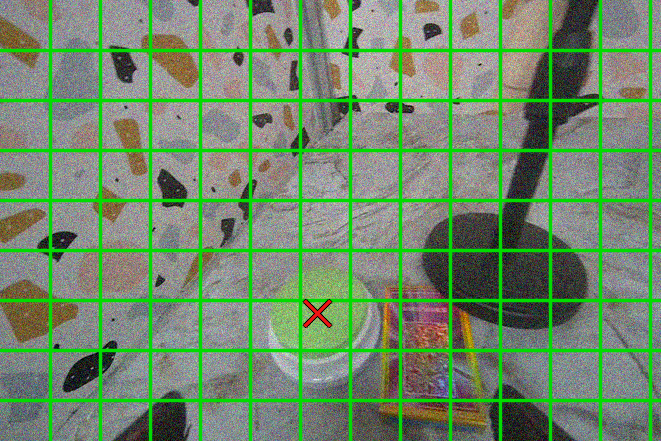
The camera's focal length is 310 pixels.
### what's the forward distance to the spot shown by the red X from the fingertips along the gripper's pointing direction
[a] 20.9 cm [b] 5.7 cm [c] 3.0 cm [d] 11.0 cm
[d] 11.0 cm

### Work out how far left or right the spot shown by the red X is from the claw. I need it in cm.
left by 1.1 cm

